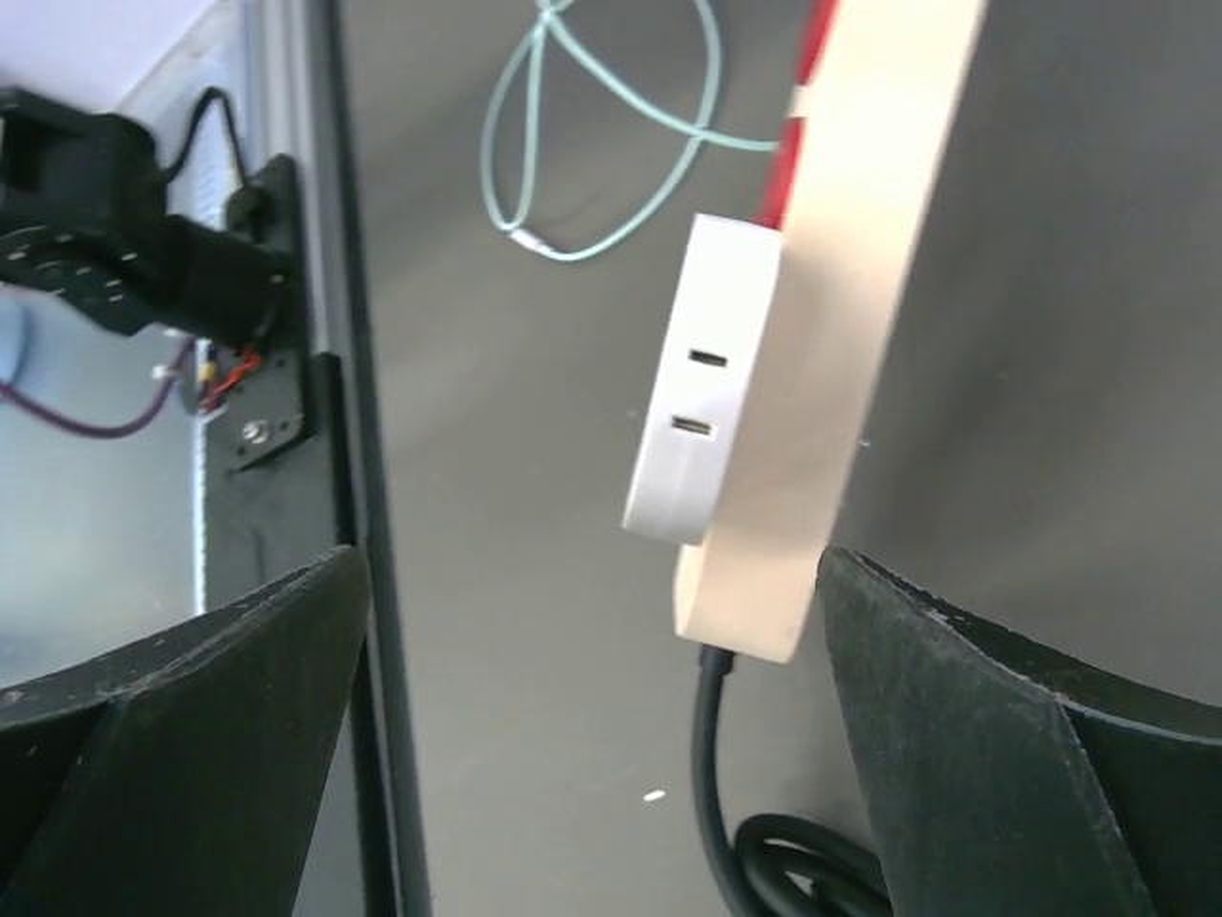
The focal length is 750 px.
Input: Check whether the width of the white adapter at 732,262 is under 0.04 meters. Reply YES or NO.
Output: YES.
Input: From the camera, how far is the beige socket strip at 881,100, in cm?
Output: 14.7 centimeters.
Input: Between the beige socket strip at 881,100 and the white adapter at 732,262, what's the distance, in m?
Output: 0.050 meters.
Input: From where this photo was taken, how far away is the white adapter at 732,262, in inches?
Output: 5.2 inches.
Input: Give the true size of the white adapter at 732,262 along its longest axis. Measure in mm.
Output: 60 millimeters.
